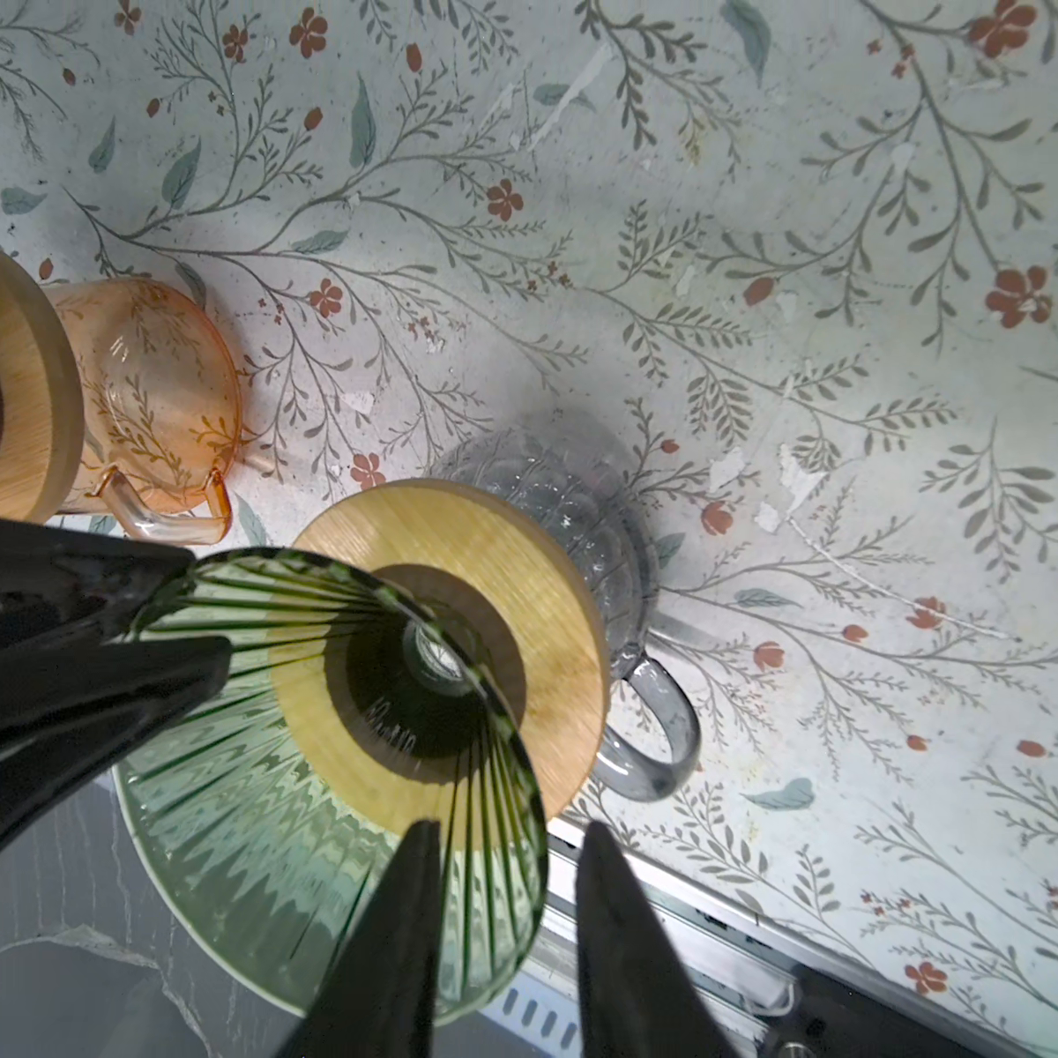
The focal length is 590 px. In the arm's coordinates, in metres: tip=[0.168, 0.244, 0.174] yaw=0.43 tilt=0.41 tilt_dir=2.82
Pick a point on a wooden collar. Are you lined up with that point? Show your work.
Wooden collar: at (518, 567)
Where the gripper would land: (572, 689)
Offset right in the image ≈ -0.013 m
Offset up in the image ≈ 0.028 m
Image right, in the arm's axes = (cos(yaw), sin(yaw)) = (cos(0.43), sin(0.43)) = (0.909, 0.417)
Image up, in the arm's axes = (-sin(yaw), cos(yaw)) = (-0.417, 0.909)
Move = offset right × image right + offset up × image up = -0.013 × (0.909, 0.417) + 0.028 × (-0.417, 0.909) = (-0.023, 0.020) m
Target = tip + move = (0.168, 0.244) + (-0.023, 0.020) = (0.145, 0.264) m
Length of the move = √((-0.023)² + 0.020²) = 0.030 m
Lined up (within 0.02 m)? 0.030 ≥ 0.02, so no
